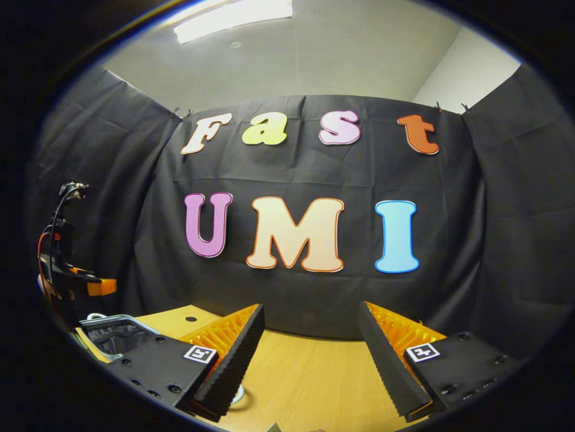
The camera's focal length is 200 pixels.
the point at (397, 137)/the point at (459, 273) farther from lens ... The point at (397, 137).
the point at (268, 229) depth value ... 74.7 cm.
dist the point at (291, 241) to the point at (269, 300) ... 28.7 cm.
